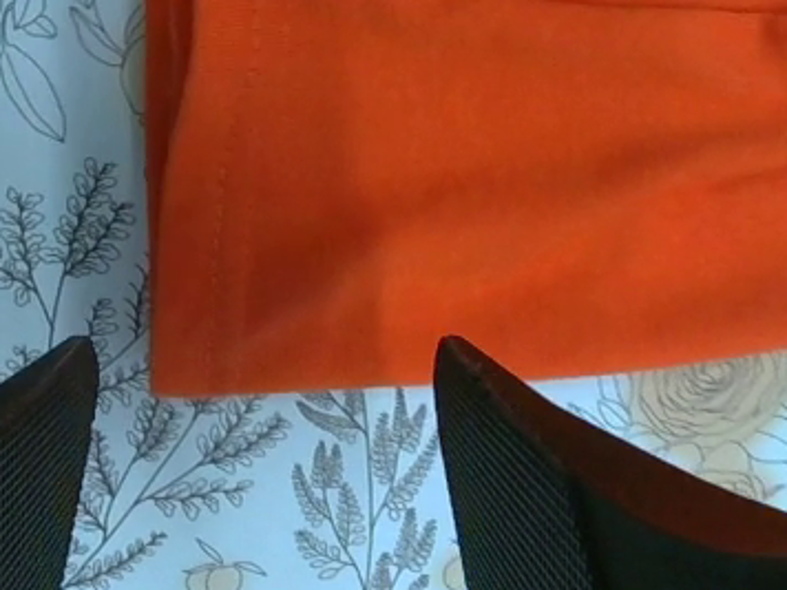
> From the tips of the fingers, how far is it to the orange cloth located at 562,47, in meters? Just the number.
0.086
